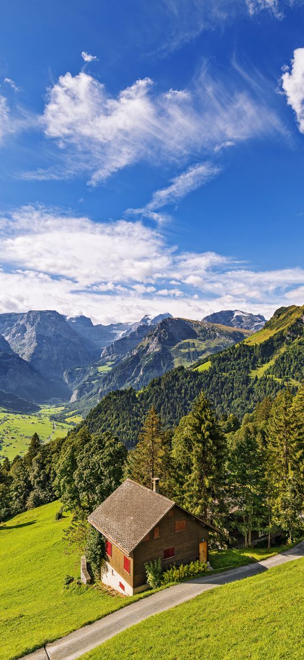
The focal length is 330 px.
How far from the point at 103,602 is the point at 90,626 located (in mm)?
5434

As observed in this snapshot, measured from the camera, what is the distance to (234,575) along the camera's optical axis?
1299 inches

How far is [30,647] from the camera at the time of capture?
24.5m

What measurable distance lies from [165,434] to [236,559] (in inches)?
953

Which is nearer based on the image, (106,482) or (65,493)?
(106,482)

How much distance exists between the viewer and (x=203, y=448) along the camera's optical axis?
128 ft

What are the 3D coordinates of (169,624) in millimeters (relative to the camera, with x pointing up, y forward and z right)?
(-21407, 23750, 1279)

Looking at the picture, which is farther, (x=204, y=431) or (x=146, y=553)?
(x=204, y=431)

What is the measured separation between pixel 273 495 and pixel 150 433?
18.6 m

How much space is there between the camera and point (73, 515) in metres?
63.5

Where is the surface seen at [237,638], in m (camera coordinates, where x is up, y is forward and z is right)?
(-18.63, 19.72, 5.17)

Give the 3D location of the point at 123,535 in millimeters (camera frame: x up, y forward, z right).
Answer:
(-20904, 33250, -2887)

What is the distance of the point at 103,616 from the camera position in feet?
90.5

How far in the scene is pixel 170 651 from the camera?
66.4 feet

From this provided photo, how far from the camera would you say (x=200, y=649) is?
1962 cm

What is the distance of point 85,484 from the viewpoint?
177ft

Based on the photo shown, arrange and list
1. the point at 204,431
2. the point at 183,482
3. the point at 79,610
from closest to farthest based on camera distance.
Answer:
1. the point at 79,610
2. the point at 204,431
3. the point at 183,482

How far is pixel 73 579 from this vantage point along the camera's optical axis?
125 feet

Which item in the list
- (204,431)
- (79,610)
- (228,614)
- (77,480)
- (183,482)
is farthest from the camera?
(77,480)

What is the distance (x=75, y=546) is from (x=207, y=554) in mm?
22869

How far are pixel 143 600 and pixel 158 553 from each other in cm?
451

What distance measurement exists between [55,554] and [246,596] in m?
33.6

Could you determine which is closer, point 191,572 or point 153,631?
point 153,631
